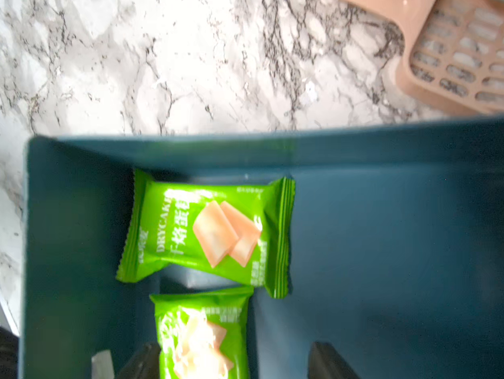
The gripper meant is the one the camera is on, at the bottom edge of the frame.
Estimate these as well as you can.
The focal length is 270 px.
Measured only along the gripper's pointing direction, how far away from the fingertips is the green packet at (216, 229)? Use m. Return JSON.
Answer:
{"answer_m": 0.046}
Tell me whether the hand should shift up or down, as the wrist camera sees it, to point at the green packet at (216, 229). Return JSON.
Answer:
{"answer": "up"}
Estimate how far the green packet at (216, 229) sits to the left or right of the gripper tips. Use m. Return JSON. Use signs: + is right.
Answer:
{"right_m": -0.006}
